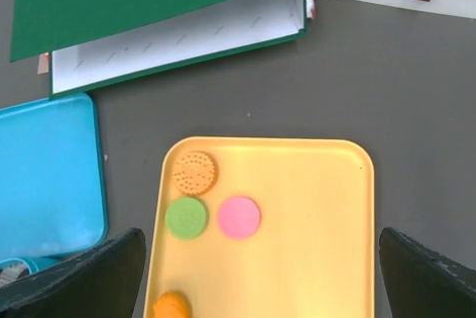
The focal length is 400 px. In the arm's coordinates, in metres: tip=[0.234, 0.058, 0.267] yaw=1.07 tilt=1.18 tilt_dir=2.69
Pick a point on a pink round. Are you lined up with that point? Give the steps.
Pink round: at (238, 214)
Going straight down, the gripper lands at: (293, 279)
Offset right in the picture ~ -0.055 m
Offset up in the picture ~ 0.066 m
Picture right, in the arm's axes = (cos(yaw), sin(yaw)) = (cos(1.07), sin(1.07)) = (0.480, 0.877)
Picture up, in the arm's axes = (-sin(yaw), cos(yaw)) = (-0.877, 0.480)
Move = offset right * picture right + offset up * picture up = -0.055 * (0.480, 0.877) + 0.066 * (-0.877, 0.480) = (-0.084, -0.017) m
Target = tip + move = (0.234, 0.058) + (-0.084, -0.017) = (0.150, 0.041) m
Length of the move = sqrt((-0.084)**2 + (-0.017)**2) = 0.086 m
Lined up (within 0.02 m)? 0.086 >= 0.02, so no
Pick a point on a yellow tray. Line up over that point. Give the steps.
Yellow tray: at (278, 296)
Going straight down, the gripper lands at: (293, 279)
Offset right in the picture ~ -0.014 m
Offset up in the picture ~ -0.016 m
Picture right, in the arm's axes = (cos(yaw), sin(yaw)) = (cos(1.07), sin(1.07)) = (0.480, 0.877)
Picture up, in the arm's axes = (-sin(yaw), cos(yaw)) = (-0.877, 0.480)
Move = offset right * picture right + offset up * picture up = -0.014 * (0.480, 0.877) + (-0.016) * (-0.877, 0.480) = (0.007, -0.020) m
Target = tip + move = (0.234, 0.058) + (0.007, -0.020) = (0.241, 0.038) m
Length of the move = sqrt(0.007**2 + (-0.020)**2) = 0.021 m
Lined up before the move (within 0.02 m)? 0.021 >= 0.02, so no
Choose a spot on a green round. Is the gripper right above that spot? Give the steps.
Green round: at (187, 215)
Going straight down, the gripper lands at: (293, 279)
Offset right in the picture ~ -0.108 m
Offset up in the picture ~ 0.065 m
Picture right, in the arm's axes = (cos(yaw), sin(yaw)) = (cos(1.07), sin(1.07)) = (0.480, 0.877)
Picture up, in the arm's axes = (-sin(yaw), cos(yaw)) = (-0.877, 0.480)
Move = offset right * picture right + offset up * picture up = -0.108 * (0.480, 0.877) + 0.065 * (-0.877, 0.480) = (-0.109, -0.064) m
Target = tip + move = (0.234, 0.058) + (-0.109, -0.064) = (0.125, -0.006) m
Length of the move = sqrt((-0.109)**2 + (-0.064)**2) = 0.126 m
Lined up (within 0.02 m)? 0.126 >= 0.02, so no
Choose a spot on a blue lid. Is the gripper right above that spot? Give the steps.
Blue lid: at (25, 175)
Going straight down, the gripper lands at: (293, 279)
Offset right in the picture ~ -0.303 m
Offset up in the picture ~ 0.117 m
Picture right, in the arm's axes = (cos(yaw), sin(yaw)) = (cos(1.07), sin(1.07)) = (0.480, 0.877)
Picture up, in the arm's axes = (-sin(yaw), cos(yaw)) = (-0.877, 0.480)
Move = offset right * picture right + offset up * picture up = -0.303 * (0.480, 0.877) + 0.117 * (-0.877, 0.480) = (-0.248, -0.210) m
Target = tip + move = (0.234, 0.058) + (-0.248, -0.210) = (-0.014, -0.152) m
Length of the move = sqrt((-0.248)**2 + (-0.210)**2) = 0.325 m
Lined up (within 0.02 m)? 0.325 >= 0.02, so no
